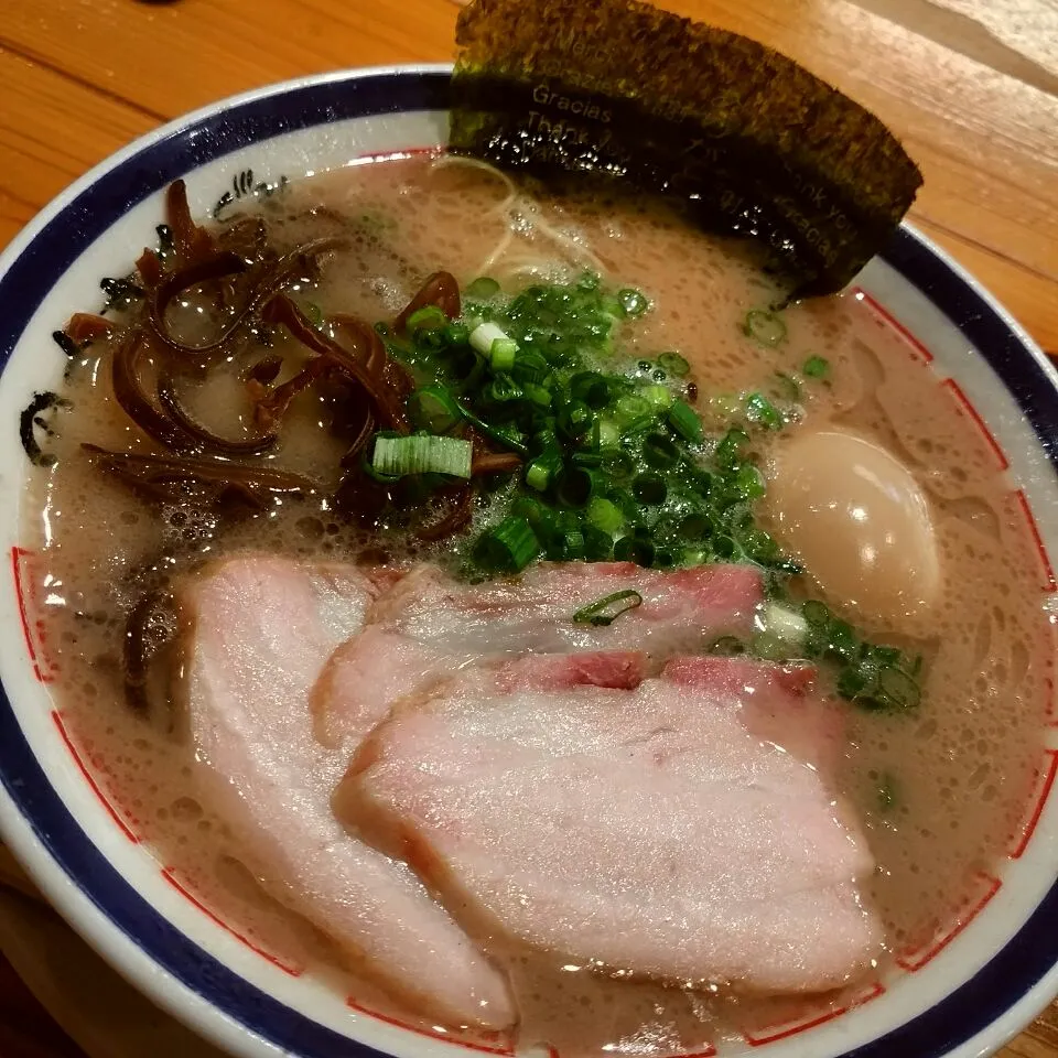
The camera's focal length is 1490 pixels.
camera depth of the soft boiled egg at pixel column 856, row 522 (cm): 29.8
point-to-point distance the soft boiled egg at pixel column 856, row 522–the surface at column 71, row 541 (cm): 15.0
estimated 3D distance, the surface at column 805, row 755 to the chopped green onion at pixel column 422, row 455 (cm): 8.8
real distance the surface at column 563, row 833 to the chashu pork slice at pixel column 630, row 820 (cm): 1.2
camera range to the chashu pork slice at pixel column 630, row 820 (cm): 25.3
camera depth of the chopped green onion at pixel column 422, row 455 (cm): 27.4
